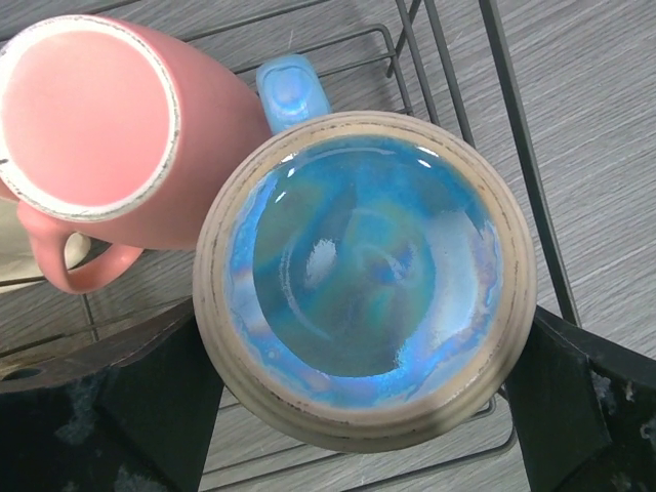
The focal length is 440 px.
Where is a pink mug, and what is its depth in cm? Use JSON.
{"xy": [122, 123], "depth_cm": 12.4}
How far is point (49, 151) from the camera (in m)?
0.124
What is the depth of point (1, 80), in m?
0.122
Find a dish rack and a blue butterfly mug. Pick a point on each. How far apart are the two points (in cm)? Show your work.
Dish rack: pixel (394, 56), depth ≈ 22.8 cm
Blue butterfly mug: pixel (366, 265), depth ≈ 11.0 cm
Difference in the image plane ≈ 10.4 cm
Depth difference = 22.8 - 11.0 = 11.8 cm
Total distance = sqrt(difference in the image plane^2 + depth difference^2) = sqrt(10.4^2 + 11.8^2) = 15.7 cm
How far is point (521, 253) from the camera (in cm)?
10.5
